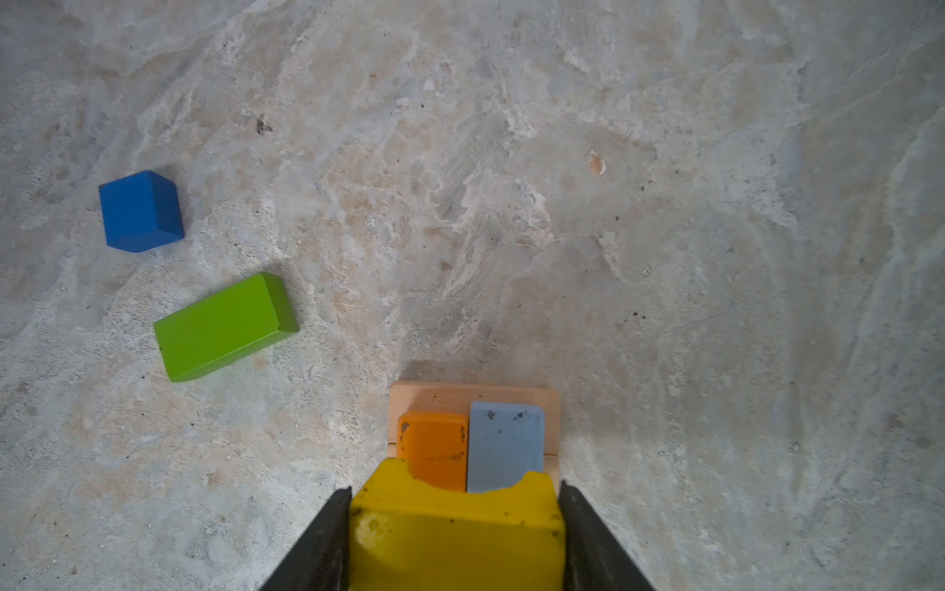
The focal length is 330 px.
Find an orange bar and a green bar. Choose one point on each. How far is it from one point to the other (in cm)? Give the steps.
Orange bar: pixel (431, 434), depth ~ 13.3 cm
Green bar: pixel (244, 318), depth ~ 15.7 cm
Difference across the image ~ 10.0 cm
Depth difference = 15.7 - 13.3 = 2.4 cm
Distance = sqrt(difference across the image**2 + depth difference**2) = sqrt(10.0**2 + 2.4**2) = 10.3 cm
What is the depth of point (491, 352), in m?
0.160
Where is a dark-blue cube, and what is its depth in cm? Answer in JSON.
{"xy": [139, 198], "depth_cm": 16.5}
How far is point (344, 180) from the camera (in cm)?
17.3
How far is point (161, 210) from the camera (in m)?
0.169
